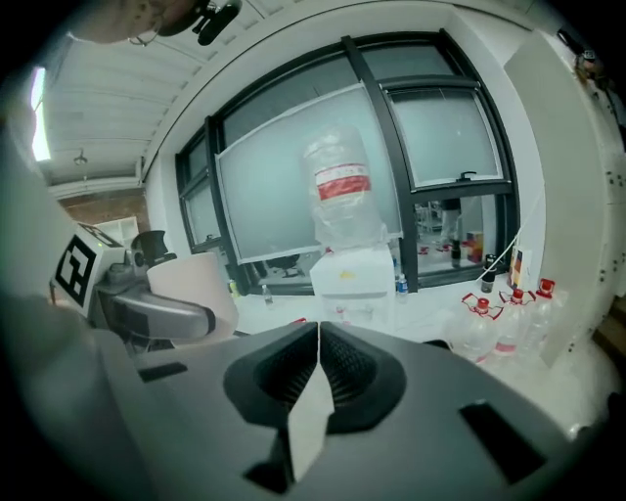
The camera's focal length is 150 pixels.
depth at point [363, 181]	46.3 centimeters
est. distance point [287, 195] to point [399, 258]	103.9 centimeters
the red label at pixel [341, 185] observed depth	45.5 centimeters
